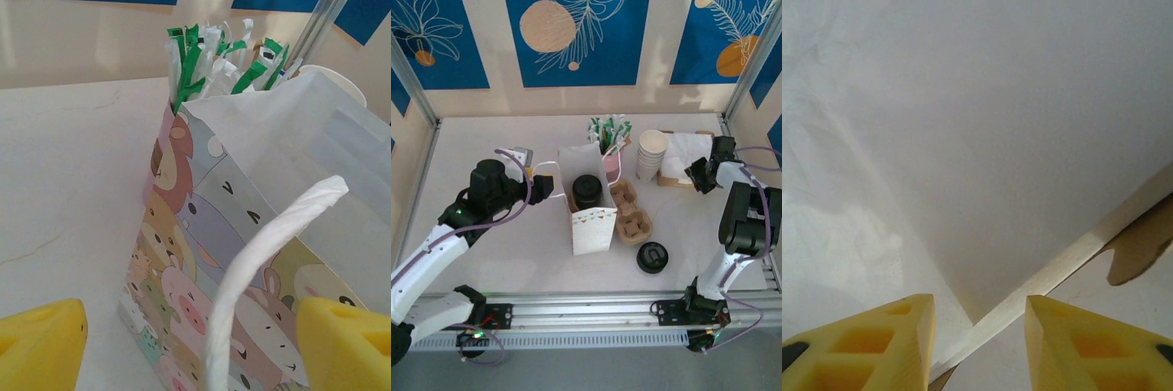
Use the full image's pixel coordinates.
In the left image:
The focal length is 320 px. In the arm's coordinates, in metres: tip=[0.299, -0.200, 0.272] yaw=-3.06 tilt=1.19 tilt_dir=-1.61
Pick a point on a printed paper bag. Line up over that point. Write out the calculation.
Printed paper bag: at (177, 245)
Spot straight below the gripper: (191, 313)
Offset right in the picture ≈ 0.010 m (as if seen from straight overhead; perspective puts the point's pixel left of the landing spot)
Offset up in the picture ≈ 0.062 m
Picture right, in the arm's axes = (cos(yaw), sin(yaw)) = (cos(-3.06), sin(-3.06)) = (-0.997, -0.082)
Picture up, in the arm's axes = (-sin(yaw), cos(yaw)) = (0.082, -0.997)
Move = offset right * picture right + offset up * picture up = 0.010 * (-0.997, -0.082) + 0.062 * (0.082, -0.997) = (-0.005, -0.063) m
Goal = tip + move = (0.299, -0.200) + (-0.005, -0.063) = (0.294, -0.263) m
Distance to move = sqrt((-0.005)^2 + (-0.063)^2) = 0.063 m
Lined up before moving (within 0.02 m)? 0.063 >= 0.02, so no
